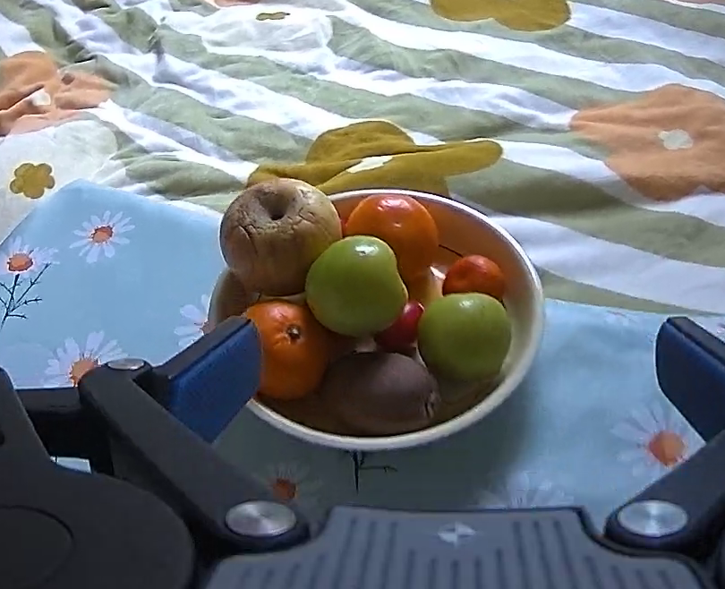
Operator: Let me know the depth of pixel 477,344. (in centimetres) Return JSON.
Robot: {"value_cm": 36.1}
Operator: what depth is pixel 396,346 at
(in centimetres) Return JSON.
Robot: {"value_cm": 39.1}
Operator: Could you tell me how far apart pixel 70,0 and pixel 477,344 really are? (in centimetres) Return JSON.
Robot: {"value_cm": 114.2}
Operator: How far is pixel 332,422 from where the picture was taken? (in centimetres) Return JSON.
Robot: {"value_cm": 36.2}
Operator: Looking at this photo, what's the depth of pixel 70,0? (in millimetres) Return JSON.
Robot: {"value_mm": 1116}
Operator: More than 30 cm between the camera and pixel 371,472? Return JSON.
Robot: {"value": true}
